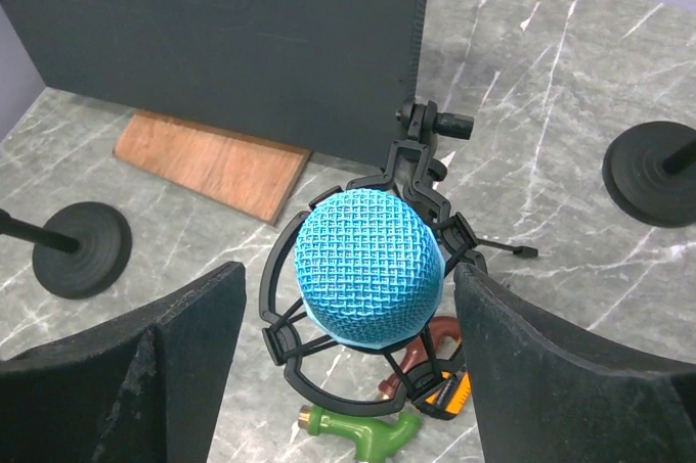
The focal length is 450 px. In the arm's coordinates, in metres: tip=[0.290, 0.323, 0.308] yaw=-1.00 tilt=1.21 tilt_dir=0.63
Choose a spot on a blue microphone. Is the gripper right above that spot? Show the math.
Blue microphone: pixel (367, 270)
Where the gripper would land: (347, 271)
Error right in the image ≈ 0.011 m
Error up in the image ≈ -0.005 m
Image right, in the arm's axes = (cos(yaw), sin(yaw)) = (cos(-1.00), sin(-1.00)) = (0.540, -0.841)
Image up, in the arm's axes = (-sin(yaw), cos(yaw)) = (0.841, 0.540)
Move = error right · image right + error up · image up = 0.011 · (0.540, -0.841) + (-0.005) · (0.841, 0.540) = (0.002, -0.012) m
New position = tip + move = (0.290, 0.323) + (0.002, -0.012) = (0.292, 0.311) m
Distance to move = √(0.002² + (-0.012)²) = 0.012 m
Lined up (within 0.02 m)? 0.012 < 0.02, so yes
